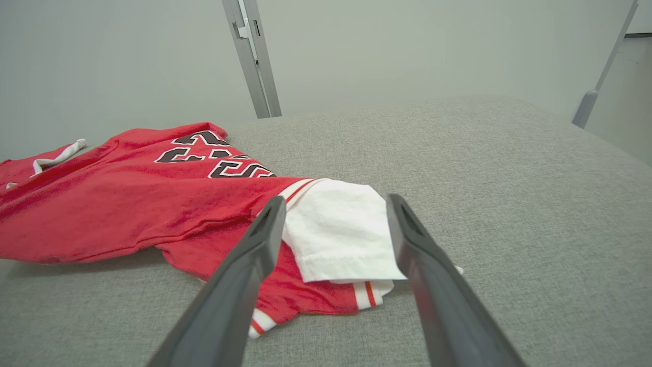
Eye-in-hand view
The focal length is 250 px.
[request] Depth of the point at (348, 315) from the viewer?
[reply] 16.5 centimeters
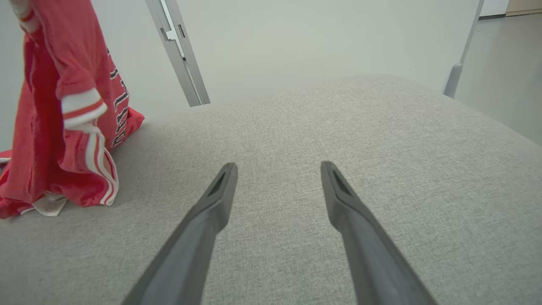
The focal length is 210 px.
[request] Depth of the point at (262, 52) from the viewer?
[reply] 67.6 centimeters
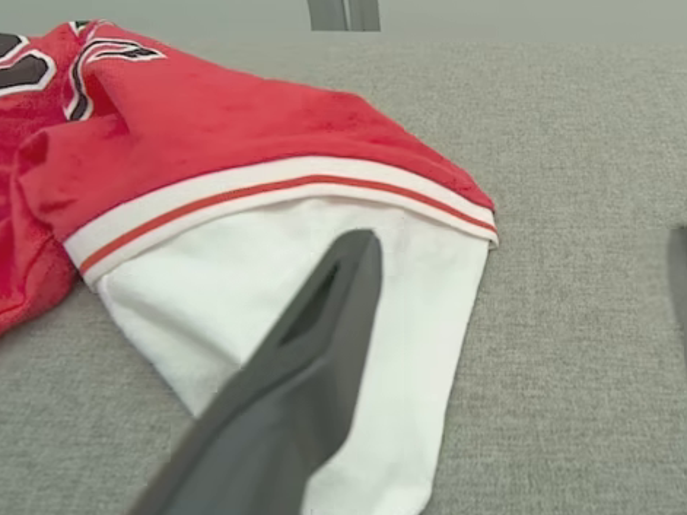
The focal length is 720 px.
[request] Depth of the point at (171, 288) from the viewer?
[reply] 23.1 centimeters
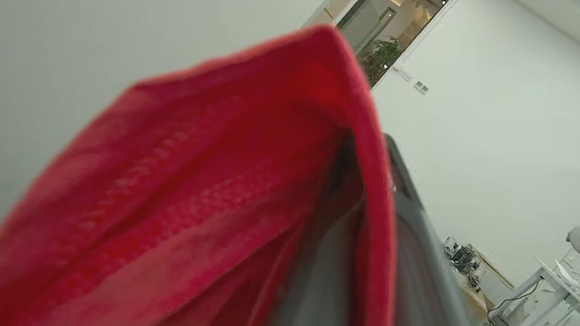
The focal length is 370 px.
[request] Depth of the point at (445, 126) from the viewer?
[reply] 318.8 centimeters
